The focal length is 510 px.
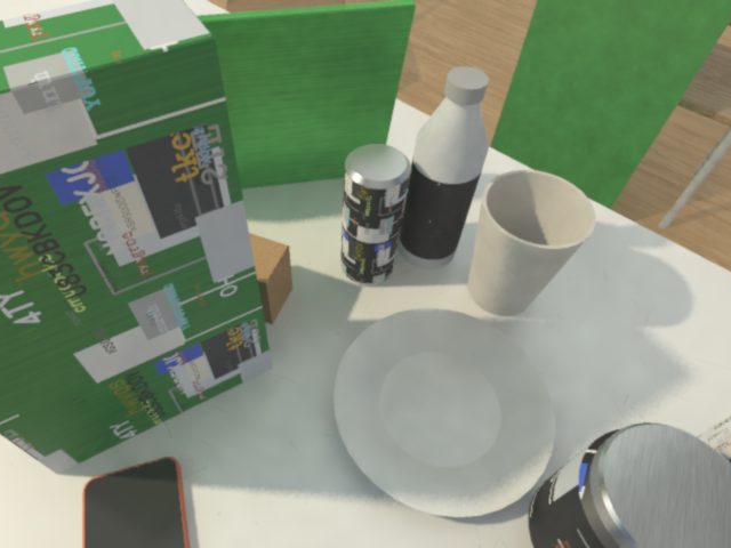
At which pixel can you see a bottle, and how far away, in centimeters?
[444,172], 41.5 centimeters

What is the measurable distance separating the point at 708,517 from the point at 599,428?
14.9cm

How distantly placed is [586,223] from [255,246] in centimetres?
27.1

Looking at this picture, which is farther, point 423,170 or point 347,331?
point 347,331

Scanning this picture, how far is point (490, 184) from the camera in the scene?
42.7cm

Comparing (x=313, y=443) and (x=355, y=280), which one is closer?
(x=313, y=443)

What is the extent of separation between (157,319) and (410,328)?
226 millimetres

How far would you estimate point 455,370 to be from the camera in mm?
442

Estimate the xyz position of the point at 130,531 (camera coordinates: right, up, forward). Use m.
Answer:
(-0.163, -0.180, 0.343)

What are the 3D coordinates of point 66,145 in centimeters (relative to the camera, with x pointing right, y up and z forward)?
(-12.2, 5.2, 19.9)

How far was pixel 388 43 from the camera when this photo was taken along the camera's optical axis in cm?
43.0

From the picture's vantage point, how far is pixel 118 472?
36.6 cm

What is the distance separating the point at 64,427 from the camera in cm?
33.2

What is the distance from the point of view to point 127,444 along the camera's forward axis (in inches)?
15.21

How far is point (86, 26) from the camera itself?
202 millimetres

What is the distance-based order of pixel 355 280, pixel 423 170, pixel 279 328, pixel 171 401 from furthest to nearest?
pixel 355 280 > pixel 279 328 > pixel 423 170 > pixel 171 401

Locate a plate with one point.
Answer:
(444, 412)

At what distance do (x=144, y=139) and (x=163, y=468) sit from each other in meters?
0.262

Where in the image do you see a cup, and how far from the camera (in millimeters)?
(530, 218), 470 millimeters

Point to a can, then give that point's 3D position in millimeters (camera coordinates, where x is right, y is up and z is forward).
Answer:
[372,211], at (6, 50, 412)

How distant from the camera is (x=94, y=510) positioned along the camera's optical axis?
0.349 meters
